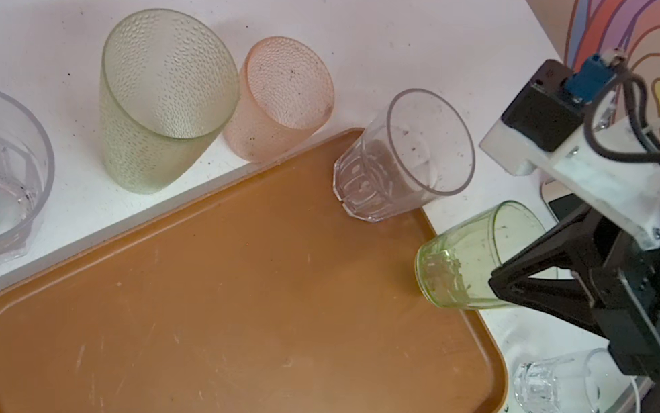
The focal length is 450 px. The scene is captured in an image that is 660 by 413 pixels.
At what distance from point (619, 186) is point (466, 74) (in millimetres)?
346

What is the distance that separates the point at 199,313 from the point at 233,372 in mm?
48

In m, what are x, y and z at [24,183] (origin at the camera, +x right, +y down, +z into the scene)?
(-0.208, -0.015, 0.272)

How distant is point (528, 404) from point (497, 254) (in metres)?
0.186

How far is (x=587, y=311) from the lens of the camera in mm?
301

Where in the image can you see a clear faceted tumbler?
(399,158)

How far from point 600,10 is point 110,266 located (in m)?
0.696

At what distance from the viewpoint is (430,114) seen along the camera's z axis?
0.401 meters

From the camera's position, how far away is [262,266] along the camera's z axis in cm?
35.9

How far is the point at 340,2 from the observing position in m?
0.505

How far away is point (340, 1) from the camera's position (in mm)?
506

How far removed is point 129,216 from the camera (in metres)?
0.315

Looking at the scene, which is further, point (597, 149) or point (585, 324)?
point (585, 324)

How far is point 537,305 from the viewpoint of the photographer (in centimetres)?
32.3

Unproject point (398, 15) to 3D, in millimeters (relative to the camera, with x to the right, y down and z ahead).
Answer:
(69, -199, 547)

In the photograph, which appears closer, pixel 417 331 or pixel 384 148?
pixel 384 148

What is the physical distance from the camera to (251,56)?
1.049 ft

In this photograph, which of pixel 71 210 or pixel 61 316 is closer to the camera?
pixel 61 316
